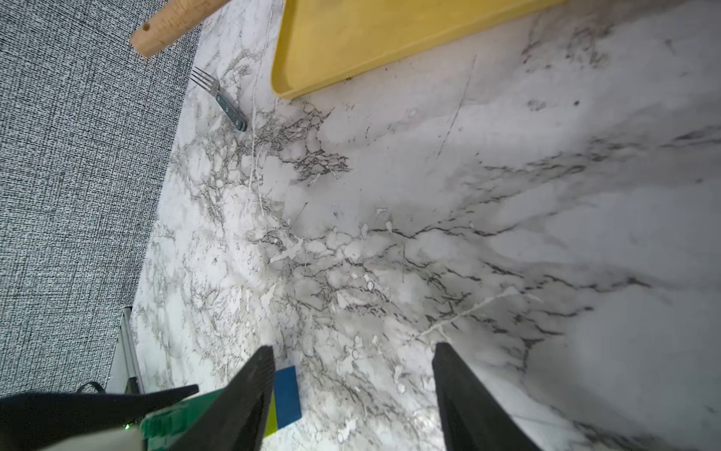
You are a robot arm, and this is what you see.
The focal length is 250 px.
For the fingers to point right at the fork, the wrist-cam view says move up.
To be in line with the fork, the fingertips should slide 14 cm to the left.
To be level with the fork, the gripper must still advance 27 cm.
